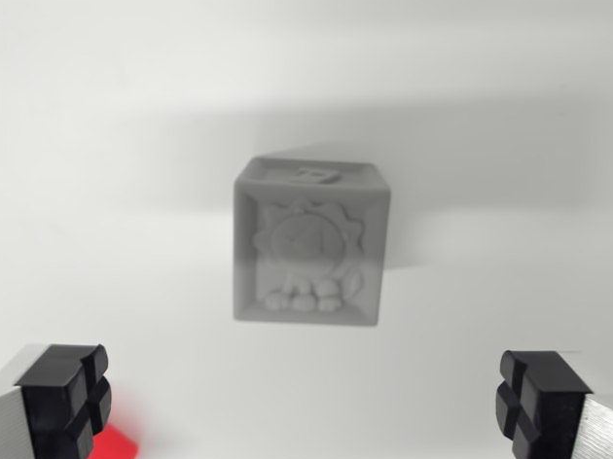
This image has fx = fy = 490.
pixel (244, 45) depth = 205 millimetres.
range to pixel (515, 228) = 225 millimetres.
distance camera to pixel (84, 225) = 228 millimetres.
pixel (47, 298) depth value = 239 millimetres.
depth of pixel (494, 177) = 218 millimetres.
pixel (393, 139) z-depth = 214 millimetres.
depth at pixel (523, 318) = 237 millimetres.
